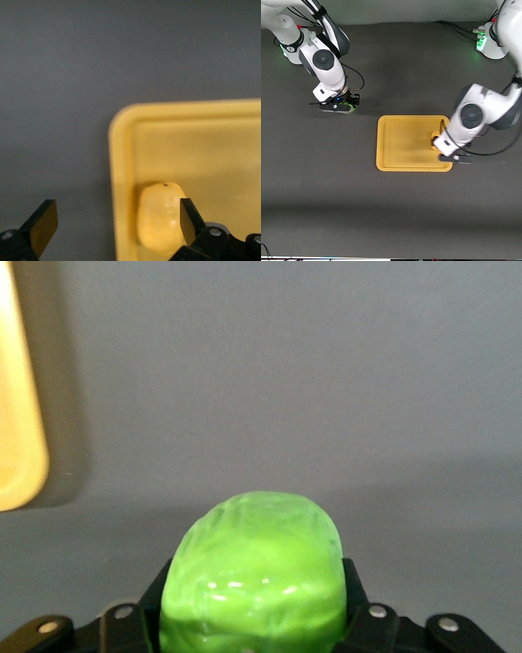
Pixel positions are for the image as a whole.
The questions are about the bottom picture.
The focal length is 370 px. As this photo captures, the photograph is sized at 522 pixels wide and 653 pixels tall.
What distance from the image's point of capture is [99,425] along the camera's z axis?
25.9cm

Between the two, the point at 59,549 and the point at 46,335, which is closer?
the point at 46,335

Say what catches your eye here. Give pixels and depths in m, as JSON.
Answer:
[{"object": "apple", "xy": [250, 593], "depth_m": 0.118}]

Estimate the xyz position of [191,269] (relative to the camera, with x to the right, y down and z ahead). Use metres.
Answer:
(-0.045, -0.122, 0.238)

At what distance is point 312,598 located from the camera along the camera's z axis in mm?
119

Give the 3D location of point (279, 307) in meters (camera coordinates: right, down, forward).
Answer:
(0.013, -0.099, 0.242)

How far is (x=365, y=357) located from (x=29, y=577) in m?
0.293

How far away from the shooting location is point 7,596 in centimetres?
28.7

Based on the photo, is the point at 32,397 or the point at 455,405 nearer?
the point at 32,397

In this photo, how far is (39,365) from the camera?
25.1 cm

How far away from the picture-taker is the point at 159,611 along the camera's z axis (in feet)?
0.417

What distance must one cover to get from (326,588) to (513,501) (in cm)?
22.4

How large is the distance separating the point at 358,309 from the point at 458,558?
0.200m

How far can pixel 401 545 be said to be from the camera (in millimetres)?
276

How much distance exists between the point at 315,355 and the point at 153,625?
0.190 metres

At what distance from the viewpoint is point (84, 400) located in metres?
0.256

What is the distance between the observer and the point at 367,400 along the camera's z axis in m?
0.254

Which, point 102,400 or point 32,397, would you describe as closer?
point 32,397
